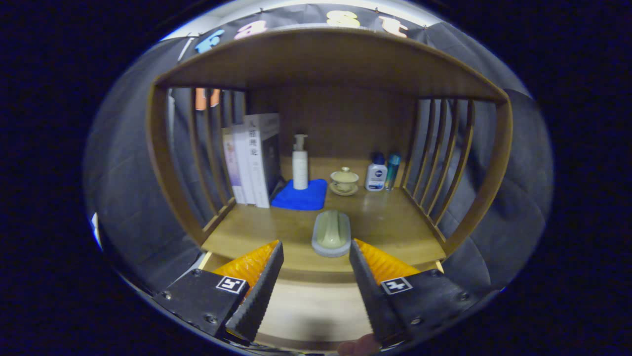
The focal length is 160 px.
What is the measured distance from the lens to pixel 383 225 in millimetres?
342

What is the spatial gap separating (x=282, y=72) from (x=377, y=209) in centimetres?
44.7

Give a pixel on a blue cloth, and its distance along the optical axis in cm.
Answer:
(300, 196), 42.8 cm

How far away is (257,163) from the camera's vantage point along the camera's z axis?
341mm

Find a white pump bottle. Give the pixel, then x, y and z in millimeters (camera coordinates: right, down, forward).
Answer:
(300, 165), at (-58, -50, 455)

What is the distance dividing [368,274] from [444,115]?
40.0 centimetres

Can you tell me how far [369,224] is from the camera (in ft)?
1.141

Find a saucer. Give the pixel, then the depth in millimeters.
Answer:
(340, 193), 457 millimeters

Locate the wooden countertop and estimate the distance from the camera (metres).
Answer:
[389, 222], 0.351 metres

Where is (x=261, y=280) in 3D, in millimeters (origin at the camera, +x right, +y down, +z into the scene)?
(-37, 71, 75)

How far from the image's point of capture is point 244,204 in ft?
1.323

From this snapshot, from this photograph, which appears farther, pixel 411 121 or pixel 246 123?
pixel 411 121

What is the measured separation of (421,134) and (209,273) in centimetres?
54.3

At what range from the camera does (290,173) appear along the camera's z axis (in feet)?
1.722

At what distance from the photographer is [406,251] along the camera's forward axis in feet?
0.852

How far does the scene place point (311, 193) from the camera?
44.2cm

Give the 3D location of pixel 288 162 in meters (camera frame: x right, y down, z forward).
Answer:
(-0.103, -0.067, 0.506)

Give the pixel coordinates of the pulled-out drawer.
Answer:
[310, 306]

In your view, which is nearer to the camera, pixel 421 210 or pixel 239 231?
pixel 239 231

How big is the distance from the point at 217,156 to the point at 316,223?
289 millimetres

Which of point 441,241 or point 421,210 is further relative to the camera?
point 421,210

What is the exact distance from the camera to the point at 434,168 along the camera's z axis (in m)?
0.327
